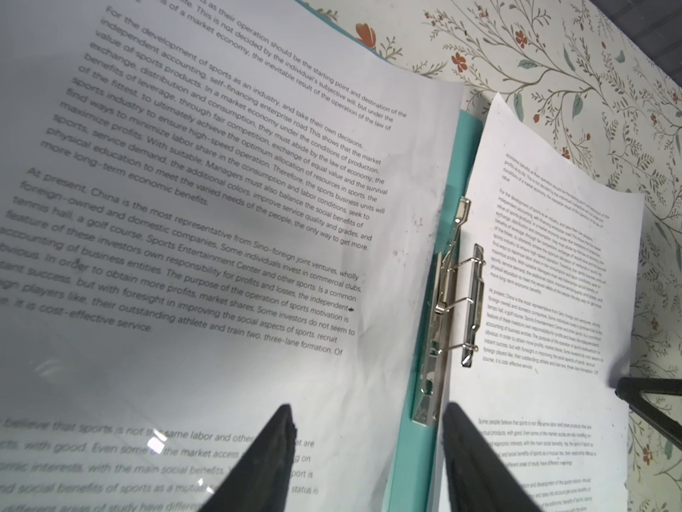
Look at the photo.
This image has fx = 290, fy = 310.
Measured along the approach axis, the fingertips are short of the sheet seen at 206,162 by 0.08 meters.
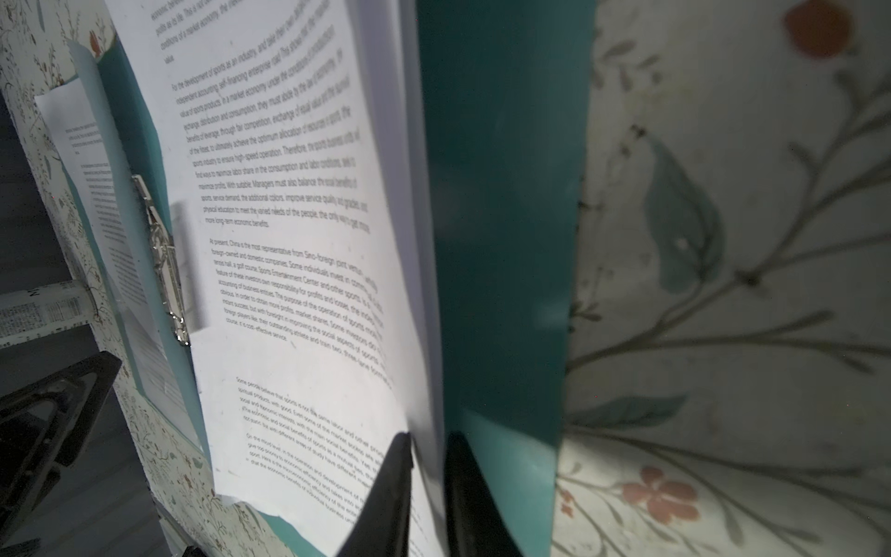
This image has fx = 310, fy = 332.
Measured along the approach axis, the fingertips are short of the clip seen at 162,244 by 0.11 meters.
